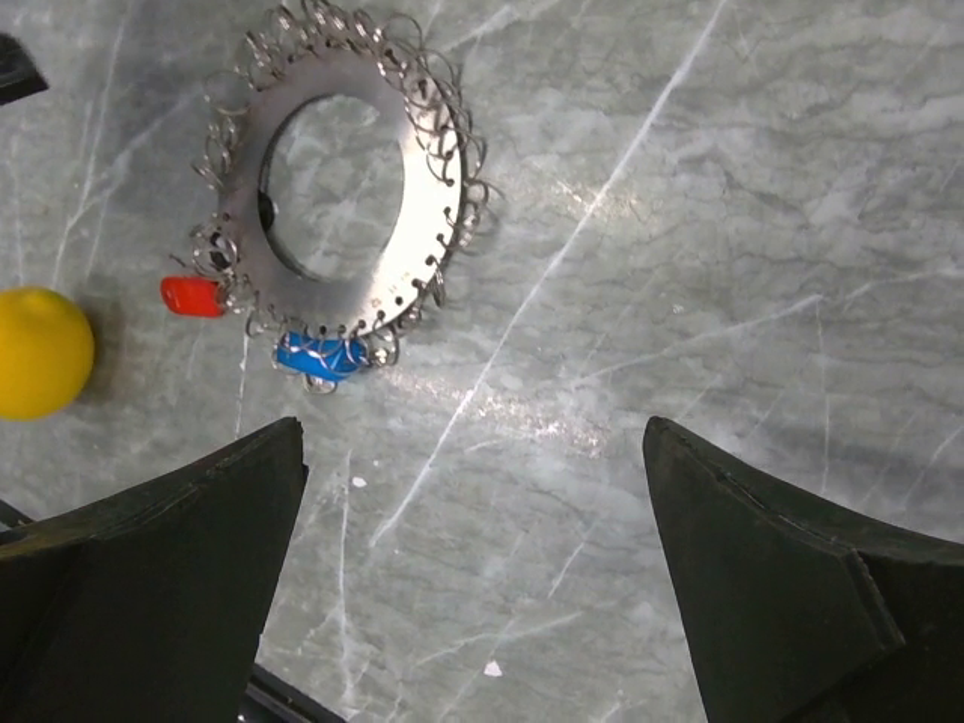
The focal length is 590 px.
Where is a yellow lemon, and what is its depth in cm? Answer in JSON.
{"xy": [38, 353], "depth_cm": 32.6}
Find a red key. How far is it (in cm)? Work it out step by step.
Position in the image: (192, 295)
Edges: (192, 276), (192, 317)
Span in the image = 317 - 276 = 41 px
Actual span ≈ 2.2 cm
Depth = focal length × actual span / span in the image = 590 × 2.2 / 41 = 31.7 cm
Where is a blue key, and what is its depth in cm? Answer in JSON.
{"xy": [320, 357], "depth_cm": 28.0}
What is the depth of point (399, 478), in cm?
28.0
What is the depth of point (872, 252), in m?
0.190
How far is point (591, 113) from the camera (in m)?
0.223
